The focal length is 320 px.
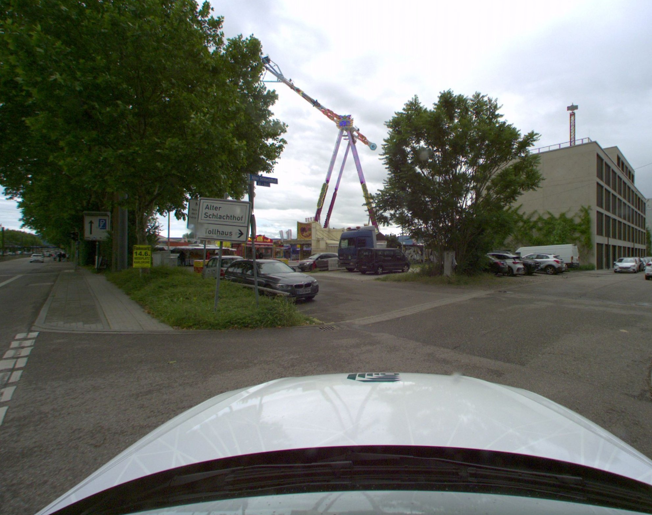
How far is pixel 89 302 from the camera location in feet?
34.3

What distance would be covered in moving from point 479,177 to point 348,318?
1292 centimetres

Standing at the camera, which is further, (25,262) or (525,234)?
(25,262)

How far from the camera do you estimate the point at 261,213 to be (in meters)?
8.19

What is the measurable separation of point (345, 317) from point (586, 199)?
38.5m

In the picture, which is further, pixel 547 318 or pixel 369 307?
pixel 369 307

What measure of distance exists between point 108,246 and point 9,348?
21.3 m

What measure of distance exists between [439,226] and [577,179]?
29308 mm

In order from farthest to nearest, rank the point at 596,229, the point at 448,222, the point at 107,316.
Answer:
the point at 596,229
the point at 448,222
the point at 107,316

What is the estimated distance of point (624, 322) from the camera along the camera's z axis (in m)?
6.16

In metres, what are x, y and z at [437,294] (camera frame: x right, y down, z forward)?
(4.31, 1.38, 11.68)

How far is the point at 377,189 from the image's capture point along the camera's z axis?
15887 millimetres

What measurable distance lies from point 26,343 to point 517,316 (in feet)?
32.1

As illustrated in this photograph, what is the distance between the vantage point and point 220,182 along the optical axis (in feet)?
39.7

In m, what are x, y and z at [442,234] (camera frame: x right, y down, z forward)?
(6.21, -1.21, 16.13)

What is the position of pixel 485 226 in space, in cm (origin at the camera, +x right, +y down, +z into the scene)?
(923, -175, 1725)

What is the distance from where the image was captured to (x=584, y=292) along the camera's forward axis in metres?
10.9

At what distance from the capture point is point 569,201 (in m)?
33.8

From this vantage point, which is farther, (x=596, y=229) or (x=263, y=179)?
(x=596, y=229)

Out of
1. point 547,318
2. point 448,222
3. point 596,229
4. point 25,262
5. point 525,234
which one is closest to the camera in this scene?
point 547,318

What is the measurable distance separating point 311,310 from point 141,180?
25.9ft

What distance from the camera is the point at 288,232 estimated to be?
7526 centimetres

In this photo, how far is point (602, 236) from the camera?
3323 centimetres
